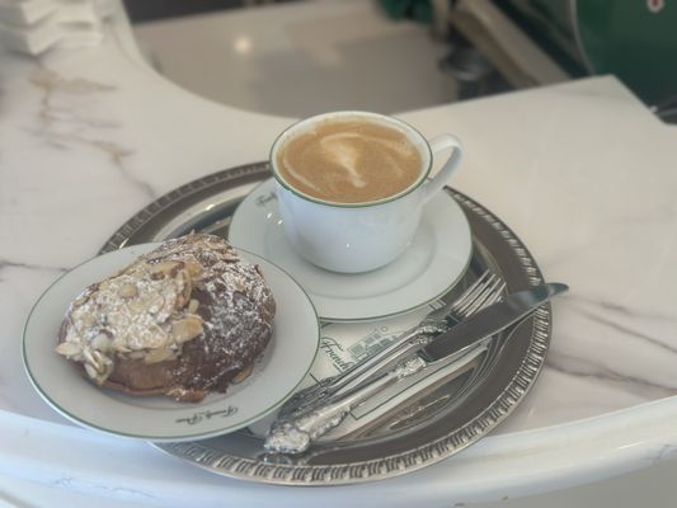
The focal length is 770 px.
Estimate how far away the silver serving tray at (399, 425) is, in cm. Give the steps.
Edges: (99, 250), (528, 250)
Physical size ≈ 27.0 cm
Size in the image = 528 - 99 = 429 px
Depth = focal length × physical size / size in the image = 770 × 27.0 / 429 = 48.5 cm
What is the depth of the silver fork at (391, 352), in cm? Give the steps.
Edges: (278, 421), (502, 277)
Physical size ≈ 18.5 cm
Size in the image = √((502 - 278)² + (421 - 277)²) = 266 px
Depth = focal length × physical size / size in the image = 770 × 18.5 / 266 = 53.6 cm
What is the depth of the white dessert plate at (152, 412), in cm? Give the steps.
Edges: (22, 340), (319, 340)
Physical size ≈ 18.2 cm
Size in the image = 319 - 22 = 297 px
Depth = focal length × physical size / size in the image = 770 × 18.2 / 297 = 47.2 cm
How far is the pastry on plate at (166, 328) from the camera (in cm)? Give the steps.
Edges: (62, 321), (273, 320)
Physical size ≈ 13.1 cm
Size in the image = √((273 - 62)² + (321 - 320)²) = 211 px
Depth = focal length × physical size / size in the image = 770 × 13.1 / 211 = 47.8 cm
